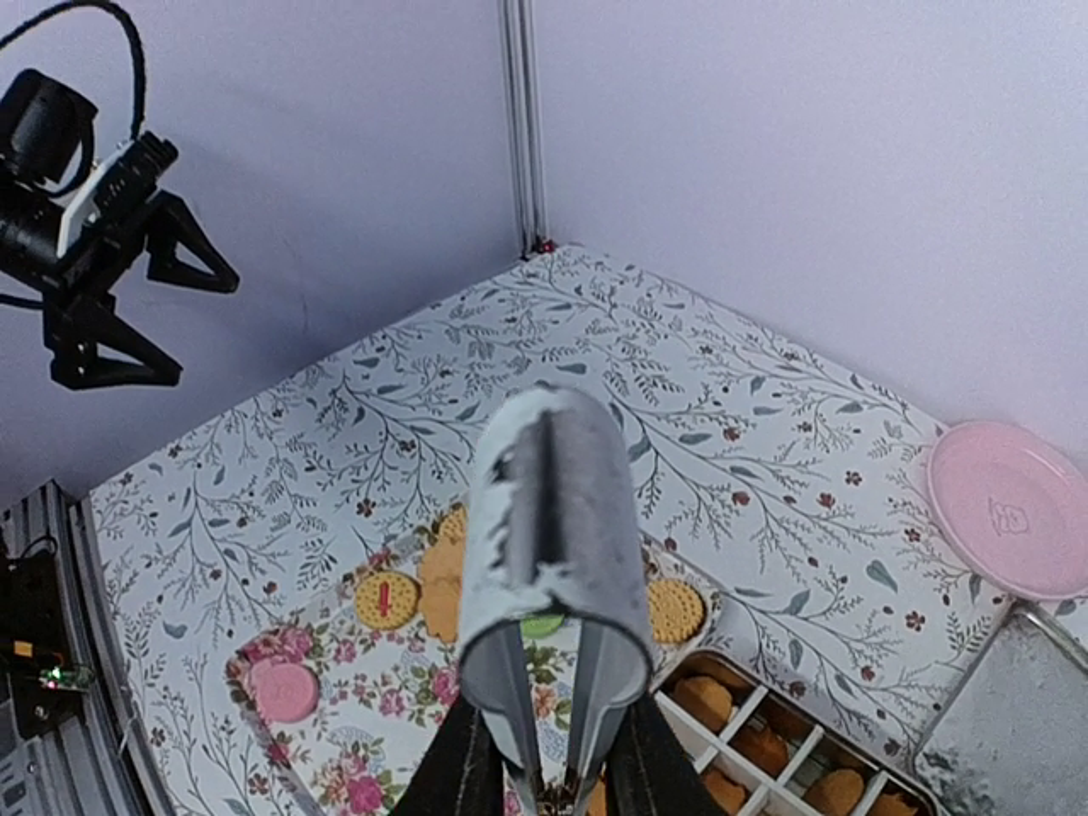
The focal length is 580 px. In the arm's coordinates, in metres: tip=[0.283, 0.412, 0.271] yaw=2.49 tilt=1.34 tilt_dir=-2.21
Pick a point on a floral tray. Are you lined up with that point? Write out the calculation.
Floral tray: pixel (345, 760)
Going straight down, the gripper lands at: (553, 701)
Offset right in the image ≈ -0.144 m
Offset up in the image ≈ 0.056 m (measured parallel to the ground, though from here the point appears below the landing spot)
Image right, in the arm's axes = (cos(yaw), sin(yaw)) = (cos(2.49), sin(2.49)) = (-0.795, 0.606)
Image up, in the arm's axes = (-sin(yaw), cos(yaw)) = (-0.606, -0.795)
Move = offset right × image right + offset up × image up = -0.144 × (-0.795, 0.606) + 0.056 × (-0.606, -0.795) = (0.081, -0.132) m
Goal = tip + move = (0.283, 0.412) + (0.081, -0.132) = (0.364, 0.280) m
Distance to move = √(0.081² + (-0.132)²) = 0.155 m
Lined up (within 0.02 m)? 0.155 ≥ 0.02, so no
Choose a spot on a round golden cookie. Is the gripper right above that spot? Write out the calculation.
Round golden cookie: pixel (386, 595)
Going straight down, the gripper lands at: (553, 701)
Offset right in the image ≈ -0.130 m
Offset up in the image ≈ 0.177 m
Image right, in the arm's axes = (cos(yaw), sin(yaw)) = (cos(2.49), sin(2.49)) = (-0.795, 0.606)
Image up, in the arm's axes = (-sin(yaw), cos(yaw)) = (-0.606, -0.795)
Move = offset right × image right + offset up × image up = -0.130 × (-0.795, 0.606) + 0.177 × (-0.606, -0.795) = (-0.004, -0.219) m
Goal = tip + move = (0.283, 0.412) + (-0.004, -0.219) = (0.279, 0.193) m
Distance to move = √((-0.004)² + (-0.219)²) = 0.219 m
Lined up (within 0.02 m)? 0.219 ≥ 0.02, so no
